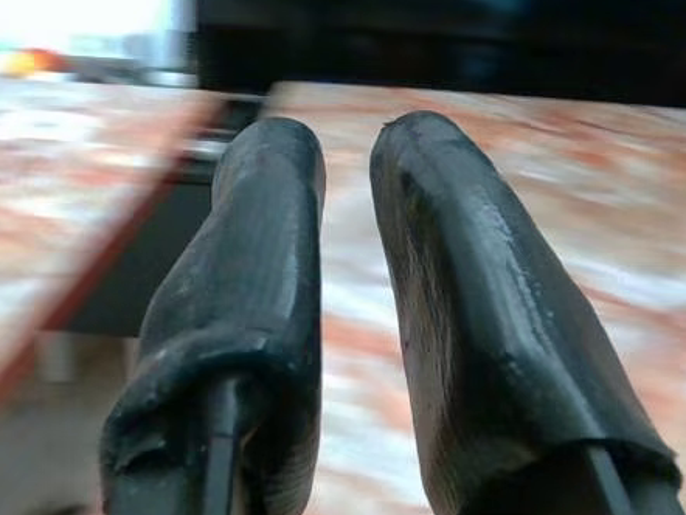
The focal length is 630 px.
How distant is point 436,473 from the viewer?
78 mm

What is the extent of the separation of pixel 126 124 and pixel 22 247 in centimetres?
36.7

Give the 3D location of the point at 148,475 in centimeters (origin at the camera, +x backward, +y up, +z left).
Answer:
(-6.9, -2.4, 2.1)

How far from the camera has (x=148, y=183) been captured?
1.917 ft

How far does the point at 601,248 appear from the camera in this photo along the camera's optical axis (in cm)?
46.8

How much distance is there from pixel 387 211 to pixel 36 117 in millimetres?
823

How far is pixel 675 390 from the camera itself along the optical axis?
328 mm

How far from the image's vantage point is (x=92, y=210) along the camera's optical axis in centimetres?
51.1

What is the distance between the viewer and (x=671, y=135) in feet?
2.697

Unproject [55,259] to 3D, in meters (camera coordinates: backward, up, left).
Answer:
(-0.436, -0.001, 0.205)

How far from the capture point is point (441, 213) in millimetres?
70

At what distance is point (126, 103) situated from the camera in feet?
2.786

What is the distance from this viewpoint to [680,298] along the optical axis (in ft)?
1.344

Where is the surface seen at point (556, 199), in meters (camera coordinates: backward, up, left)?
(-0.553, 0.053, -0.190)
